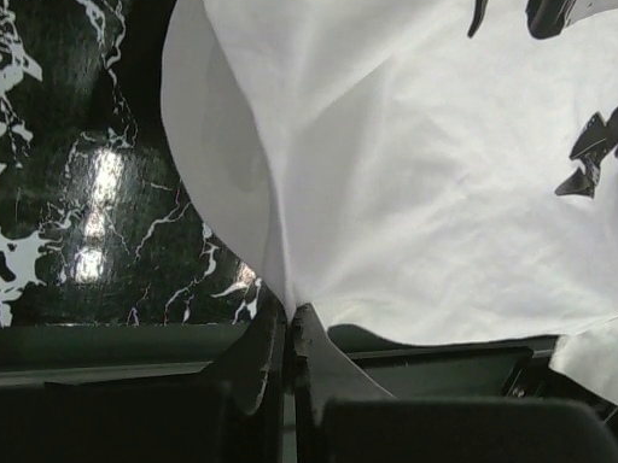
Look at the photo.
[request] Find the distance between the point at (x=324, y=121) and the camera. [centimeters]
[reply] ~25.6 centimetres
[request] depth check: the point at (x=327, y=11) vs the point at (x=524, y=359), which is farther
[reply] the point at (x=524, y=359)
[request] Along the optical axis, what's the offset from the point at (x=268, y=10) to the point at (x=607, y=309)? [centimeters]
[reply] ~26.0 centimetres
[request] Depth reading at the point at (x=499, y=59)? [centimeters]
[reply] ~32.4 centimetres
